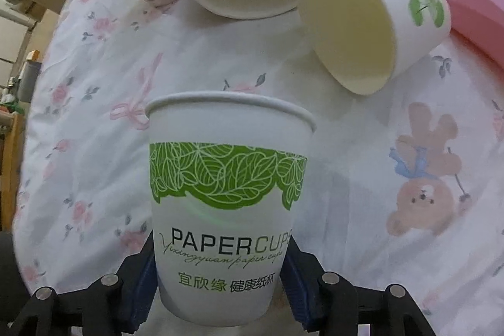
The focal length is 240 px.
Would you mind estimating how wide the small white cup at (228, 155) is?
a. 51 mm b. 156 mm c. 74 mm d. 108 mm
a.
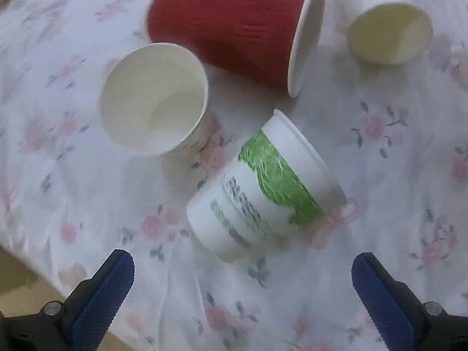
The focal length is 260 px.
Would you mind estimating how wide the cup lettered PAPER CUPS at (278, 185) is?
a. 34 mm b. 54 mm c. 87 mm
b.
